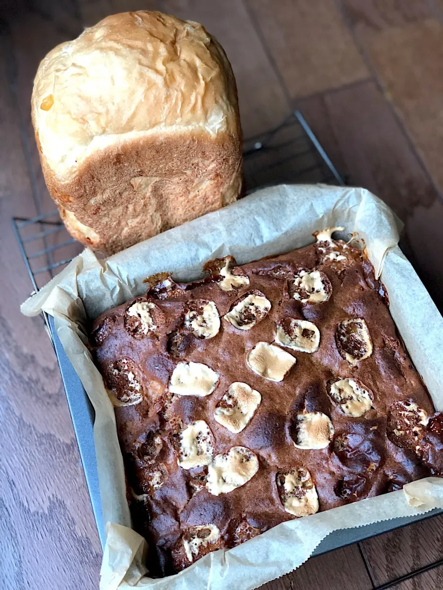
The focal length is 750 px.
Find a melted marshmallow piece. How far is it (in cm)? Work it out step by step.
Position in the image: (231, 470)
Opposite edges: (207, 488), (253, 453)
Apparent size = √((253 − 207)² + (488 − 453)²) = 58 px
Real size ≈ 3.2 cm
Depth = focal length × real size / apparent size = 750 × 3.2 / 58 = 41.4 cm
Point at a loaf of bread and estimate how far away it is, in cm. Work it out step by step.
Position in the image: (137, 128)
Opposite edges: (118, 250), (153, 13)
Apparent size = √((153 − 118)² + (250 − 13)²) = 240 px
Real size ≈ 14.0 cm
Depth = focal length × real size / apparent size = 750 × 14.0 / 240 = 43.8 cm
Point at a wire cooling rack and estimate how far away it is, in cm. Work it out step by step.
Position in the image: (260, 170)
Opposite edges: (21, 252), (319, 146)
Apparent size = √((319 − 21)² + (252 − 146)²) = 316 px
Real size ≈ 24.8 cm
Depth = focal length × real size / apparent size = 750 × 24.8 / 316 = 58.9 cm
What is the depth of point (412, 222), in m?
0.578
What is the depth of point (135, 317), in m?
0.451
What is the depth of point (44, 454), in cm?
50.0
